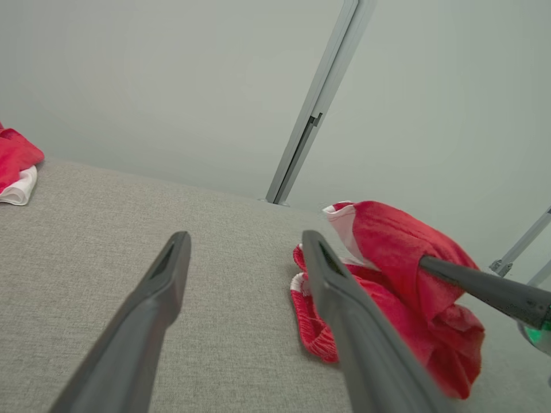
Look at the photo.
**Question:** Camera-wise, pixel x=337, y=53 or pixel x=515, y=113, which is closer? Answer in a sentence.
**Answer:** In the depth comparison of pixel x=337, y=53 and pixel x=515, y=113, the closer one is pixel x=337, y=53.

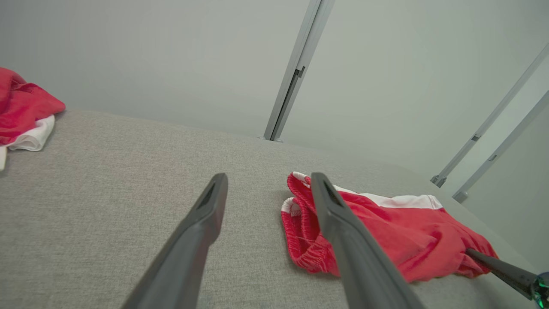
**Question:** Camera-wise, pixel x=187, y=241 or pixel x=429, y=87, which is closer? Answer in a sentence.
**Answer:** In the depth comparison of pixel x=187, y=241 and pixel x=429, y=87, the closer one is pixel x=187, y=241.

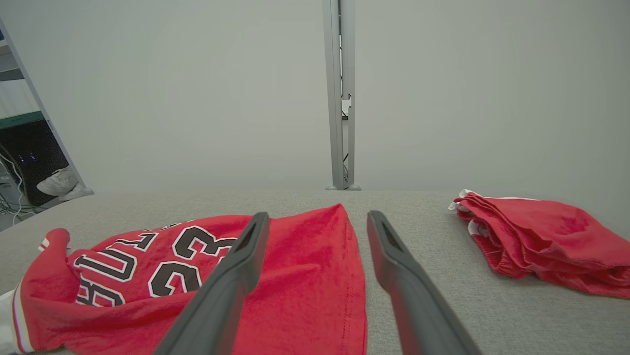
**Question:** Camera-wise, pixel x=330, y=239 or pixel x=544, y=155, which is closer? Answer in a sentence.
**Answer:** In the depth comparison of pixel x=330, y=239 and pixel x=544, y=155, the closer one is pixel x=330, y=239.

